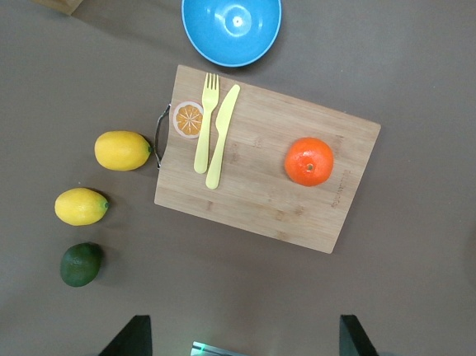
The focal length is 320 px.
Q1. Tell me which is farther from the gripper's fingertips, the orange at [308, 162] or the blue bowl at [232, 32].
A1. the blue bowl

Q2. vertically in the picture, does the blue bowl at [232, 32] go down or up to reach the wooden cutting board at [256, 199]?
A2. down

